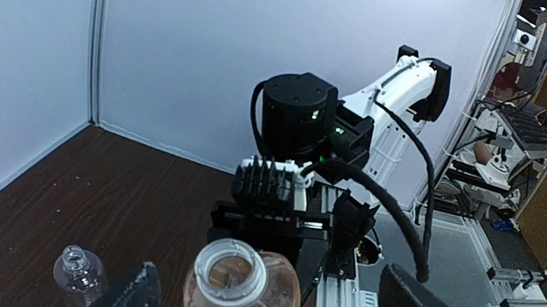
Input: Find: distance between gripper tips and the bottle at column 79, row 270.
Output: Looks like 30.9cm.
